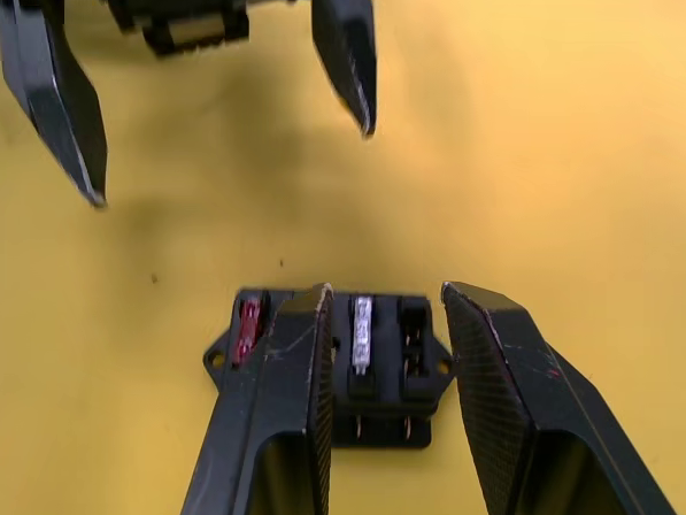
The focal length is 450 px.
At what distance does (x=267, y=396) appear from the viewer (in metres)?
0.06

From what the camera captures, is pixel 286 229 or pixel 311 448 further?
pixel 286 229

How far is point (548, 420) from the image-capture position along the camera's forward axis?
0.06 metres

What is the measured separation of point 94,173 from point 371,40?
0.318 ft

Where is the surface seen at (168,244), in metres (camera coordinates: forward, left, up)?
(0.188, 0.073, 0.006)

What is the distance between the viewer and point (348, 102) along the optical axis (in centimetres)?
14.9

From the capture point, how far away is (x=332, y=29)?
0.15m

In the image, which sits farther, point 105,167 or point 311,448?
point 105,167

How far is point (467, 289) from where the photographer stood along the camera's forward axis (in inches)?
3.72

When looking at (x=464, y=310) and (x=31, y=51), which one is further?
(x=31, y=51)

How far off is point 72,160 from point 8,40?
43mm

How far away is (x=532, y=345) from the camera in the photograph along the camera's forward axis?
0.07 m

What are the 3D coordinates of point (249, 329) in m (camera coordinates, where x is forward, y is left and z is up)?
(0.153, 0.032, -0.024)

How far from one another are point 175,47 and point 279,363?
0.519ft

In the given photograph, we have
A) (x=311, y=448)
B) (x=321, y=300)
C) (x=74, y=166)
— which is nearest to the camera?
(x=311, y=448)

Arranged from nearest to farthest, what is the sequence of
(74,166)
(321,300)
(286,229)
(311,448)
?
(311,448) → (321,300) → (74,166) → (286,229)

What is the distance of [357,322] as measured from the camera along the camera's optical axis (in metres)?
0.15

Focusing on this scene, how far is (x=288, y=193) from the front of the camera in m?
0.20

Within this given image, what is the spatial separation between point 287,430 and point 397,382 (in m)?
0.09

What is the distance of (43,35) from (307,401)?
14.4 cm

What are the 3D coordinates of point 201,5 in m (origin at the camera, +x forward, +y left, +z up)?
(0.160, 0.051, 0.091)

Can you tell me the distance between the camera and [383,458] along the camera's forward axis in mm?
151

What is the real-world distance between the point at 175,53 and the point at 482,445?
7.13 inches
